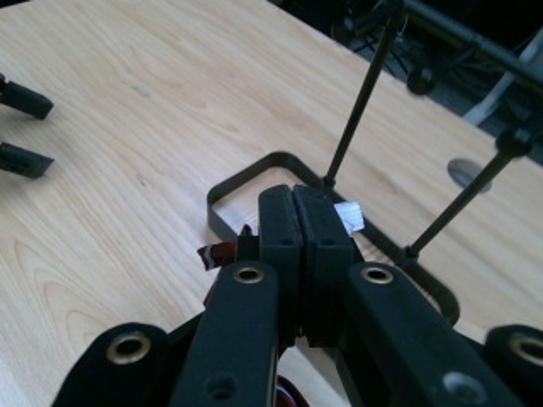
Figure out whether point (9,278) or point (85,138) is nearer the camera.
That's point (9,278).
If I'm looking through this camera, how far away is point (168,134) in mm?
Close to 370 mm.
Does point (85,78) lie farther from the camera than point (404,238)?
Yes
